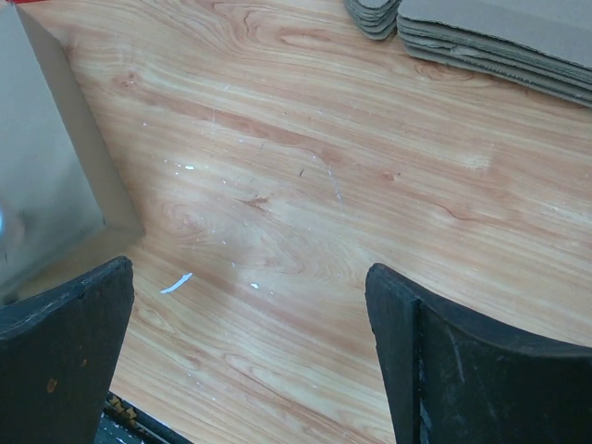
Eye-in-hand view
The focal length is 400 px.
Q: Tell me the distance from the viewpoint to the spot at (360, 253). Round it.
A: 0.32m
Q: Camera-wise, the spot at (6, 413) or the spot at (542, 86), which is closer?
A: the spot at (6, 413)
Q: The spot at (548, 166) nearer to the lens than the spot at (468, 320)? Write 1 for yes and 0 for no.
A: 0
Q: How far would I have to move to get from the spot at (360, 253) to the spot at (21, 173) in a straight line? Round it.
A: 0.29m
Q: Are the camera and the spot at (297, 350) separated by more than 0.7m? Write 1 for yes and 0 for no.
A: 0
